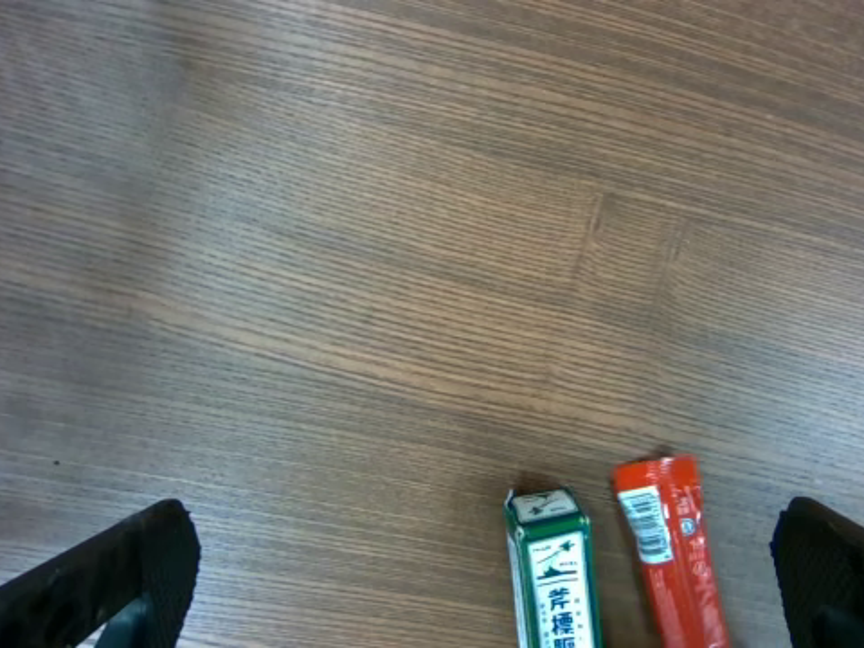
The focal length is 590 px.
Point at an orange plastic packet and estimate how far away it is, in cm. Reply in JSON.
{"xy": [657, 485], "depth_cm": 24.8}
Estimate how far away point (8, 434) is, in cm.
22.3
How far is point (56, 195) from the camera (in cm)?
21.6
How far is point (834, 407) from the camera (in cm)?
25.9
